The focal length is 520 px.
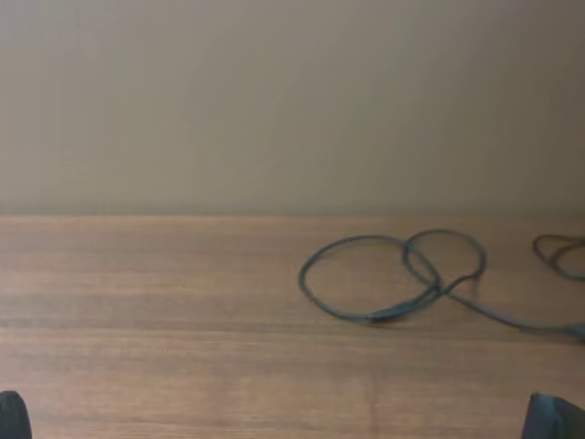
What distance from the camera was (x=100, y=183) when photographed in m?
0.632

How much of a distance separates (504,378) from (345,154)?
32.3cm

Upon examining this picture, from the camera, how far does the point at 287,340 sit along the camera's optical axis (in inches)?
16.28

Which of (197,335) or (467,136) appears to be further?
(467,136)

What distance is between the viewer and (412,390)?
0.363 meters

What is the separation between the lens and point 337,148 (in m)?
0.614

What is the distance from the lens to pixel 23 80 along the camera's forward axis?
58.0cm

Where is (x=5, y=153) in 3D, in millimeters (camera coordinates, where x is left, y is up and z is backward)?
(344, 80, -616)

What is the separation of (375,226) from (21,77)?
0.436m

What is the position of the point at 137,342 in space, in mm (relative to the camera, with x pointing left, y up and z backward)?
(124, -98, -411)

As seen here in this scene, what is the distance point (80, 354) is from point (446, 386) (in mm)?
274

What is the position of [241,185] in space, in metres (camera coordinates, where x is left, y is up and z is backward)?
(0.062, 0.042, -0.634)

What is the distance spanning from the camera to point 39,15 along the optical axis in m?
0.552

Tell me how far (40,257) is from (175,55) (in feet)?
0.853

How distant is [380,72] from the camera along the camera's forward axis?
578mm

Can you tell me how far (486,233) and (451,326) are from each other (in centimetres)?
19.3

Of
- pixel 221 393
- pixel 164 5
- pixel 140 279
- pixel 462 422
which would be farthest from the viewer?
pixel 164 5

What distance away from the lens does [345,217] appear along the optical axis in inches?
24.72

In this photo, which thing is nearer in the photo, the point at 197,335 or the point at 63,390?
the point at 63,390

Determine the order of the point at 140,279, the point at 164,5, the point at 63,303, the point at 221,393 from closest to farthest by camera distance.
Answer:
the point at 221,393 < the point at 63,303 < the point at 140,279 < the point at 164,5

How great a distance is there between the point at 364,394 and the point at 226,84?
37.4cm

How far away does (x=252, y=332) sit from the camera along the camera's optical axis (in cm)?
42.2
